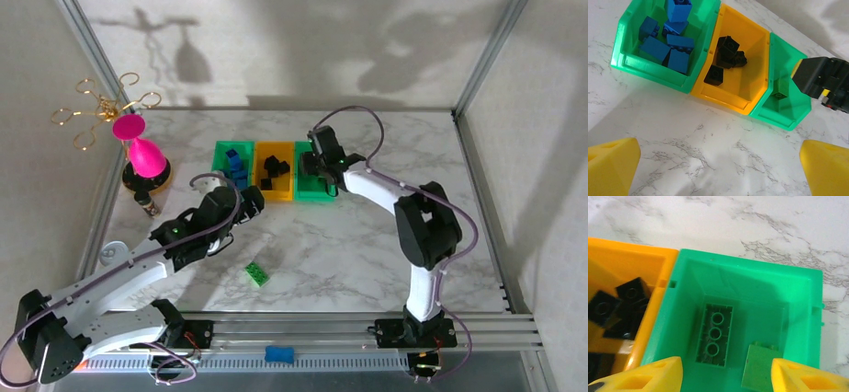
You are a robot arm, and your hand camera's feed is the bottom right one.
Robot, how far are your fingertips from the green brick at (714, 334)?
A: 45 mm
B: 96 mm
B
